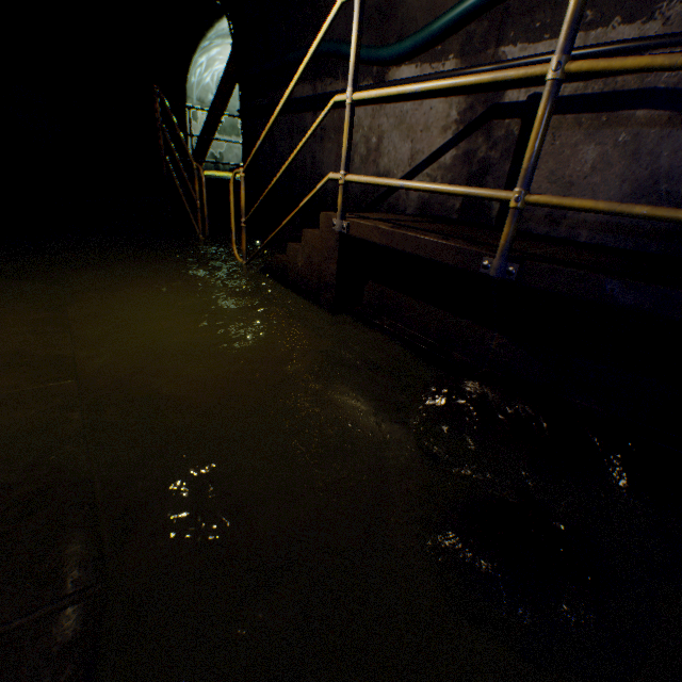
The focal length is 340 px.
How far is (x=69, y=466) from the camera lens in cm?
135

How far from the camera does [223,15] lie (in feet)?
28.3

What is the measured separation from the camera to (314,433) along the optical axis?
72.6 inches

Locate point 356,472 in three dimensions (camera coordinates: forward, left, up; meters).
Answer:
(1.62, -0.07, -0.63)

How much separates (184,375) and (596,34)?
11.4ft

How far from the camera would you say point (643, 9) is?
80.0 inches

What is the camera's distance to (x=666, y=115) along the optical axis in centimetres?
208

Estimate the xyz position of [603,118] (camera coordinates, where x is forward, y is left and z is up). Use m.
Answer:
(2.29, -1.76, 1.49)

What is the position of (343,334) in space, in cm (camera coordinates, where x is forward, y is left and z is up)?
(273, -2, 6)

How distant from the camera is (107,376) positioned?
6.97 feet

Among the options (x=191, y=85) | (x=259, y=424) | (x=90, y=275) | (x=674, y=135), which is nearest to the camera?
(x=259, y=424)

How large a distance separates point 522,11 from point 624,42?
32.9 inches

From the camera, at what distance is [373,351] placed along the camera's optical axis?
2.51 metres

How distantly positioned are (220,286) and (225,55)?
41.9 ft

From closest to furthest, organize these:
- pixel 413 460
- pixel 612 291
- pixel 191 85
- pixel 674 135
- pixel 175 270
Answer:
pixel 612 291
pixel 413 460
pixel 674 135
pixel 175 270
pixel 191 85

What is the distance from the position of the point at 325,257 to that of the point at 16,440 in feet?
6.86

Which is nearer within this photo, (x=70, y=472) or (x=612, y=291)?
(x=70, y=472)

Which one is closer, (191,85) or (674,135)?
(674,135)

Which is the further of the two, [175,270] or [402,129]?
[175,270]

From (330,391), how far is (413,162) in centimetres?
268

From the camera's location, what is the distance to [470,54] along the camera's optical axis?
113 inches

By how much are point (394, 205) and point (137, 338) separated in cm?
292

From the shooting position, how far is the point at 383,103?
369cm
